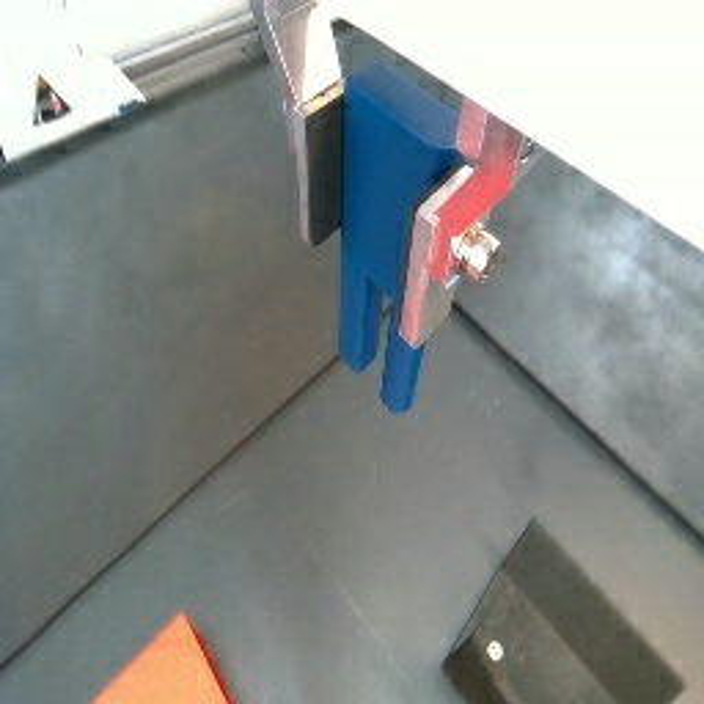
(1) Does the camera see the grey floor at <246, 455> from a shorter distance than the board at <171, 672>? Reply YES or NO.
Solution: NO
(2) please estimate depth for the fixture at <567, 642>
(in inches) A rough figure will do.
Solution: 13in
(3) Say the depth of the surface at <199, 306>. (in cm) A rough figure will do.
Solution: 35cm
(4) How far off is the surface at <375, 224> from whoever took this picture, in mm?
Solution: 144mm
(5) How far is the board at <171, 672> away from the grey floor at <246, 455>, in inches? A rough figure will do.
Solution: 6in
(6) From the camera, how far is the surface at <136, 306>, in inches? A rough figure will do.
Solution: 13in
